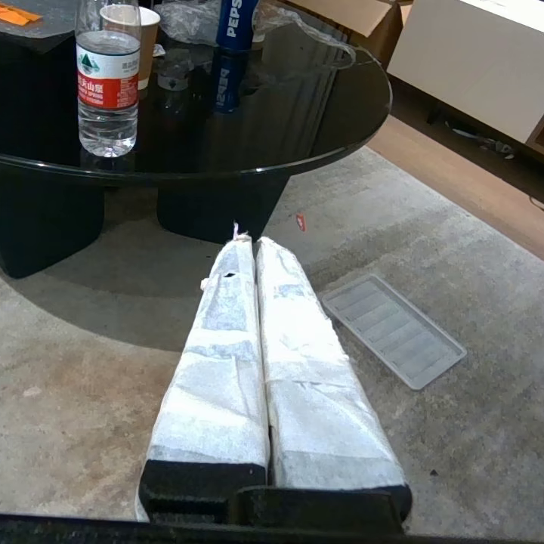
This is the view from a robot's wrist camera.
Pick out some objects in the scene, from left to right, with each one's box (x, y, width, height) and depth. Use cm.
clear plastic water bottle: [76, 0, 65, 157], 46.1 cm
clear plastic tray: [322, 274, 145, 116], 99.5 cm

